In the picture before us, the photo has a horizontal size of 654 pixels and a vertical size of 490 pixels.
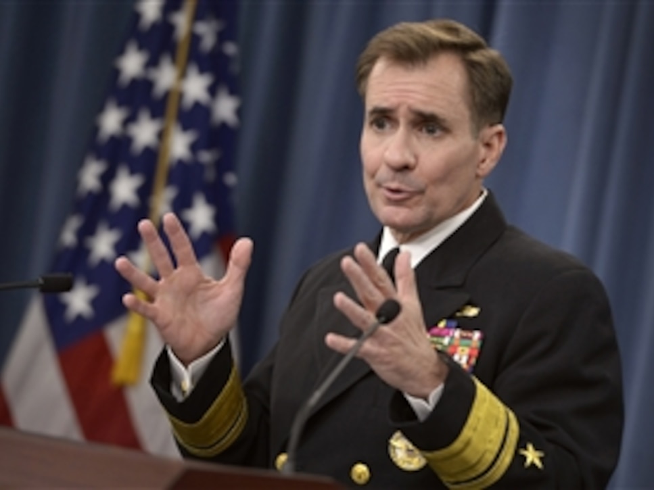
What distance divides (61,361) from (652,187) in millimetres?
2335

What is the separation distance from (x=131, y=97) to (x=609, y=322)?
175 inches

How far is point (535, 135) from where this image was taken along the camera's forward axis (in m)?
7.85

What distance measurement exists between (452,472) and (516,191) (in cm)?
384

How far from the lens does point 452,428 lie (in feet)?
13.2

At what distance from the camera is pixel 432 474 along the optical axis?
4.49m

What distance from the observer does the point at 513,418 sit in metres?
4.20

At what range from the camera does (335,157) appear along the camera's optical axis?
8.65 m

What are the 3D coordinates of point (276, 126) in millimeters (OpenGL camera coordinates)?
(-171, 399, -8976)

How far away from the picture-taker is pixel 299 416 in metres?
3.39

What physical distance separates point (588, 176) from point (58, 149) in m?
2.68

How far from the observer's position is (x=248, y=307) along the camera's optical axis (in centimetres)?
891

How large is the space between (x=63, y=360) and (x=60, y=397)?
0.13m

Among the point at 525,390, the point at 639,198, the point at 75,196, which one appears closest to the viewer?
the point at 525,390

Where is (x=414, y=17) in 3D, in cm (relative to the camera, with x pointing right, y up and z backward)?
(28, 71, -837)

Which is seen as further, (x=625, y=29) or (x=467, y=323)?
(x=625, y=29)

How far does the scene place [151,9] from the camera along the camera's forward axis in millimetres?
8872

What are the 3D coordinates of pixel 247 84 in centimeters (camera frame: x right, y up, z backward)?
(-27, 54, -905)

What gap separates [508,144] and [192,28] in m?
1.38

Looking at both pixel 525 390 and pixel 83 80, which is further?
pixel 83 80

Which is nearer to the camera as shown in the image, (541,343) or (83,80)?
(541,343)

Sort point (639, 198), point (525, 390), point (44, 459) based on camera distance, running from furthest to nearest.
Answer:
point (639, 198)
point (525, 390)
point (44, 459)

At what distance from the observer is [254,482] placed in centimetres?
289
